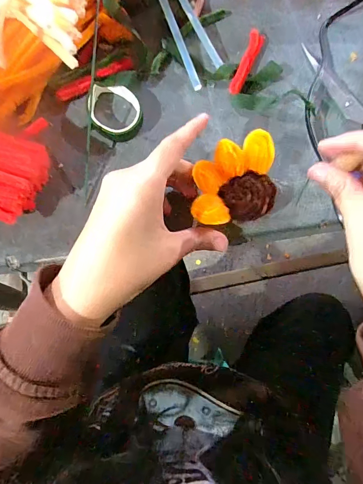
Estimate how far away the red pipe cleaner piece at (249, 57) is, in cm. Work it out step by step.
Edges: (258, 31), (233, 95)
Physical size ≈ 6.3 cm
Apparent size = √((258 − 233)² + (95 − 31)²) = 69 px
Focal length ≈ 340 px
Depth = focal length × physical size / apparent size = 340 × 6.3 / 69 = 31.0 cm
